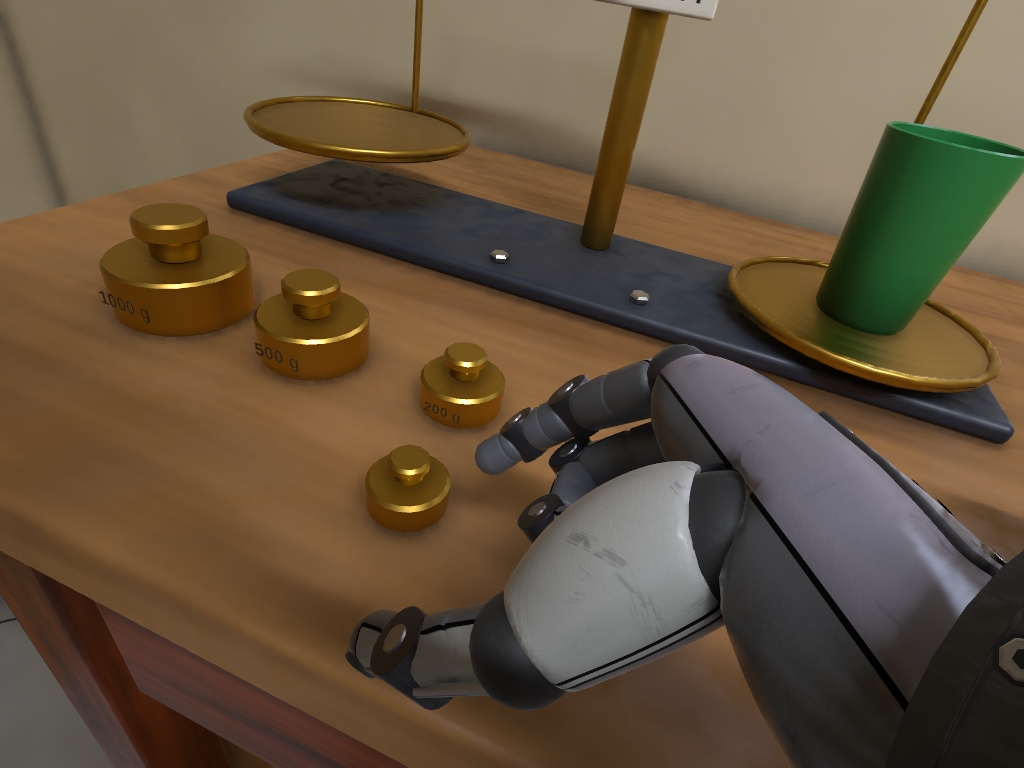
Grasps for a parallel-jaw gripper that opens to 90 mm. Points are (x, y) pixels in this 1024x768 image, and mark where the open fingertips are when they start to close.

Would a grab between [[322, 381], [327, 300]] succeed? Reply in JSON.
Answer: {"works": true}

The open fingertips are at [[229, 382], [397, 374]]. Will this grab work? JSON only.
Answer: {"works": false, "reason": "misses"}

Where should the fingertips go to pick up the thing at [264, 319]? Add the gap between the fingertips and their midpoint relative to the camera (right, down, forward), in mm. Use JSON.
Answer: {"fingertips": [[231, 341], [390, 334]], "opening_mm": 77, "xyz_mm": [-101, -24, 287]}

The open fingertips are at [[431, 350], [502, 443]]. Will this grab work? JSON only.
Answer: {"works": true}

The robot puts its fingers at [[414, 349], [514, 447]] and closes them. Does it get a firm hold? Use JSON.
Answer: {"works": true}

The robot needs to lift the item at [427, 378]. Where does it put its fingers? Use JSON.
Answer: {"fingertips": [[398, 389], [525, 403]]}

